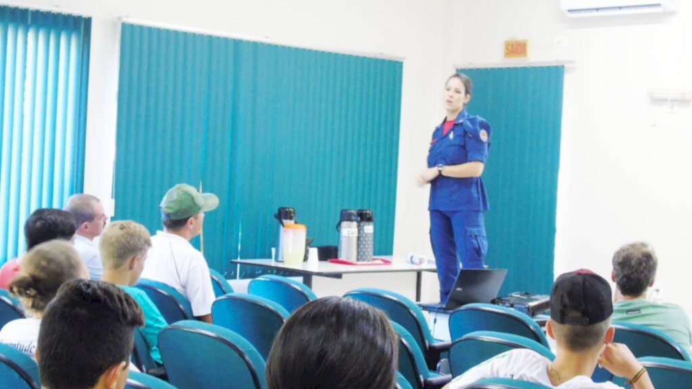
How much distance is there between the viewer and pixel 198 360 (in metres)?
2.52

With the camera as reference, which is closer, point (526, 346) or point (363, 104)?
point (526, 346)

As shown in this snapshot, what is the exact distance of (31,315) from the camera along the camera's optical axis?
2.50m

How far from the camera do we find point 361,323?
123 centimetres

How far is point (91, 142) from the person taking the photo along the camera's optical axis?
5.93 metres

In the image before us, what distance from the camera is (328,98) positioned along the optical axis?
275 inches

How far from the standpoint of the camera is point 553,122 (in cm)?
709

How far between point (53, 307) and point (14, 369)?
1.57ft

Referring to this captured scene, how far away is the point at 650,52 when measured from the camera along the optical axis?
666cm

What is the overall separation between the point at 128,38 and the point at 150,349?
3.35 meters

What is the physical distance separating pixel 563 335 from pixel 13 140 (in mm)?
4394

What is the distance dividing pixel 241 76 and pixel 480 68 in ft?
7.33

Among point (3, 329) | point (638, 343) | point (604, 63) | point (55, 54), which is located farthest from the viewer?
point (604, 63)

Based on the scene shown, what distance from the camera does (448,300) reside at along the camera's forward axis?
496 centimetres

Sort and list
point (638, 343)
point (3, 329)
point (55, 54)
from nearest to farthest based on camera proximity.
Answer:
point (3, 329) → point (638, 343) → point (55, 54)

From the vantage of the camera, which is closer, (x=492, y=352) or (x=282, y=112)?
(x=492, y=352)

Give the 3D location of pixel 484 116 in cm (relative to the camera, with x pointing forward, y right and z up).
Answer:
(748, 122, 69)

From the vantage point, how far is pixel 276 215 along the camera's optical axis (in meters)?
6.49

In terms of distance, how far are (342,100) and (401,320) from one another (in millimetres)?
3801

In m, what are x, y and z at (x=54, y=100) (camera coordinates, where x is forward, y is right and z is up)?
(5.74, -1.98, 0.64)

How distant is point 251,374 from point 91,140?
3.96m

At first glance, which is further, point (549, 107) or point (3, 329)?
point (549, 107)

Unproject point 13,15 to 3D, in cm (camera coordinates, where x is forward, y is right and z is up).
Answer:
(554, -218, 118)
